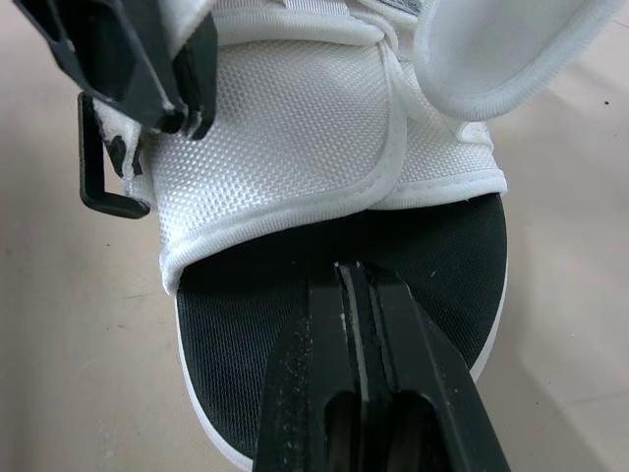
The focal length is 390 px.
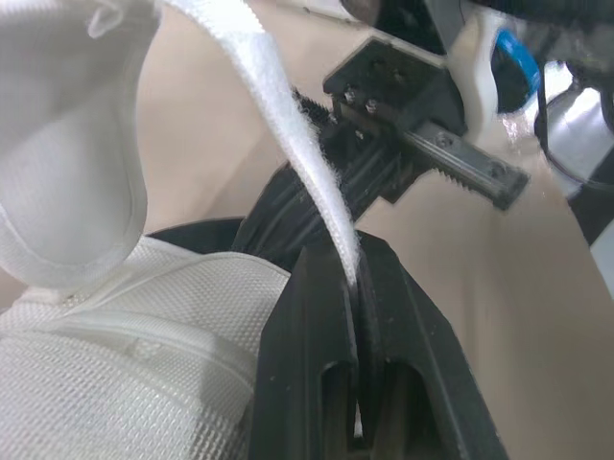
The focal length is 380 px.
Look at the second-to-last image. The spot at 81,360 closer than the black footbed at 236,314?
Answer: no
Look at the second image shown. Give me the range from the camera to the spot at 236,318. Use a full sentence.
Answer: The depth of the spot at 236,318 is 90 millimetres.
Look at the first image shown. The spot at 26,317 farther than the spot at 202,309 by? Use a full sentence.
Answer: From the viewpoint, the spot at 26,317 is farther than the spot at 202,309 by approximately 41 millimetres.
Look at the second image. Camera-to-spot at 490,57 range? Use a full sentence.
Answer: The estimated depth of the spot at 490,57 from the camera is 127 millimetres.
